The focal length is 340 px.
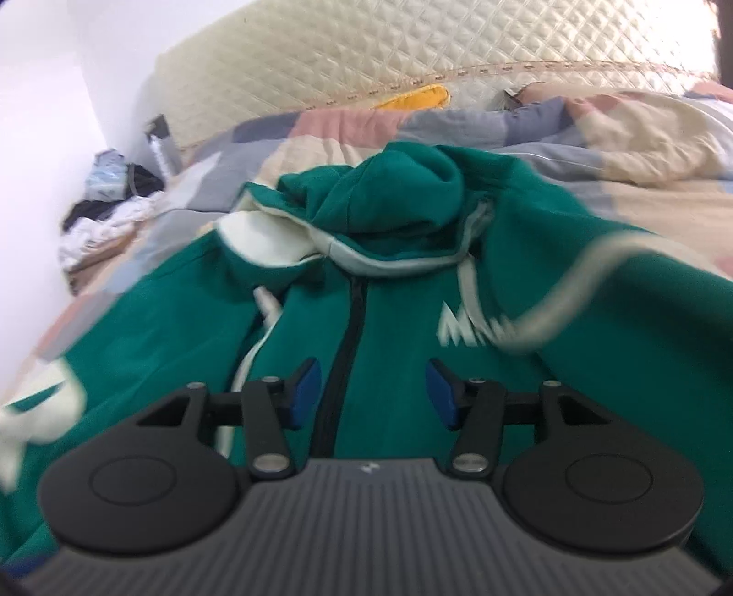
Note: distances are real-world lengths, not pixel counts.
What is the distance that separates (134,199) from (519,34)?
139.8 centimetres

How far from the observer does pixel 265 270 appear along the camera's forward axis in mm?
246

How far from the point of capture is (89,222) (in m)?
0.908

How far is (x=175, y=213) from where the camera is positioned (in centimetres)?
53.5

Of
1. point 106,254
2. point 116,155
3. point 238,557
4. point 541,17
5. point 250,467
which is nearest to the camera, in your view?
point 238,557

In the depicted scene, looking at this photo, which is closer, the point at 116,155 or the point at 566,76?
the point at 566,76

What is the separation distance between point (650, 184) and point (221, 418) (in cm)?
55.0

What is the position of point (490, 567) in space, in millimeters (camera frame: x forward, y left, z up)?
(33, -16, -39)

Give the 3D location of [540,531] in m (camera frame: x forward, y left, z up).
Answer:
(0.038, -0.026, -0.038)

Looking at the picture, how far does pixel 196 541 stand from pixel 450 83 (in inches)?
39.17

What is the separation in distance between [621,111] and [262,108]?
3.142 ft

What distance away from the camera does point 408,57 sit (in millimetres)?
793

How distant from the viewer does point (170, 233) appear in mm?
504

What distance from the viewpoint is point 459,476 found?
2.13 inches

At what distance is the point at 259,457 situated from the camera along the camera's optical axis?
0.191 feet

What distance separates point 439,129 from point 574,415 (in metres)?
0.513

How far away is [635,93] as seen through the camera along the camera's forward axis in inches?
15.59

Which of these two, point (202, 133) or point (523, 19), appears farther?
point (202, 133)

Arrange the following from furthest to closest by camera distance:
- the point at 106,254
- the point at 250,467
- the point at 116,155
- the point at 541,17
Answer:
the point at 116,155 → the point at 106,254 → the point at 541,17 → the point at 250,467

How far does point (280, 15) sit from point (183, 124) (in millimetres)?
512

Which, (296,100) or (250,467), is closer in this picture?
(250,467)

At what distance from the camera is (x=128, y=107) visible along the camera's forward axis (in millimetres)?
1075

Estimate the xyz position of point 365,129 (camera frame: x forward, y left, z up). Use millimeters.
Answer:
(560, 14, 278)
